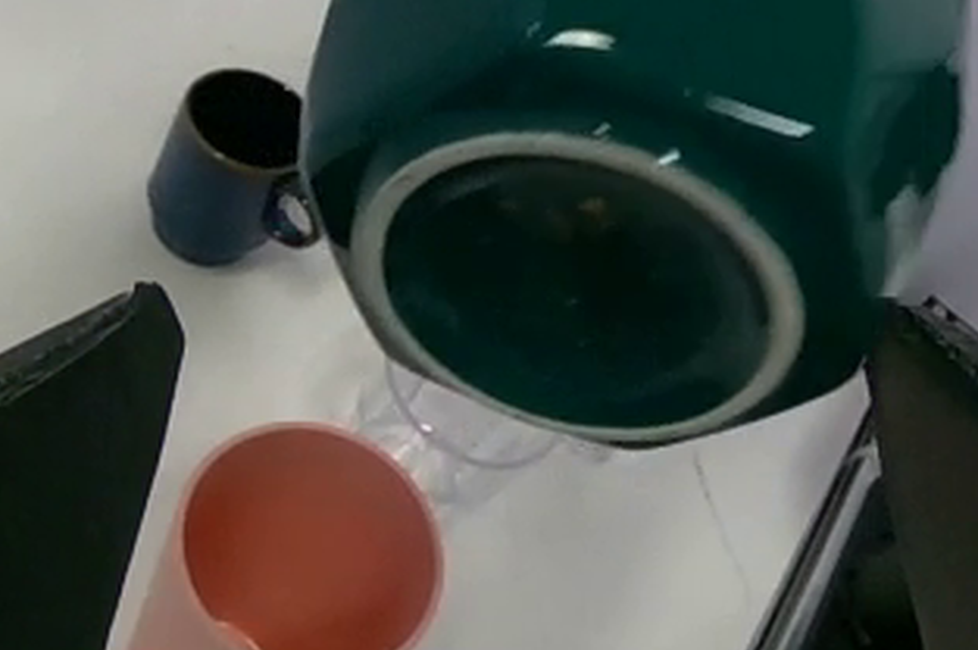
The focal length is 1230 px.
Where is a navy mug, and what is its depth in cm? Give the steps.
Pixel: (229, 189)
Opposite edges: (213, 74), (241, 257)
Apparent size = sqrt((241 - 213)**2 + (257 - 74)**2) = 185 px
True size ~ 8.6 cm
Distance = focal length * true size / apparent size = 1230 * 8.6 / 185 = 57.2 cm
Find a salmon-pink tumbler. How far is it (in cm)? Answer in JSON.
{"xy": [298, 576], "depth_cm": 43.8}
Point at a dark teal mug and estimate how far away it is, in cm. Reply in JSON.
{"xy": [638, 79], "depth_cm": 11.4}
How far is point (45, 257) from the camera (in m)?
0.546
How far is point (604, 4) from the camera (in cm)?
11.6
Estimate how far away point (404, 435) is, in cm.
58.1
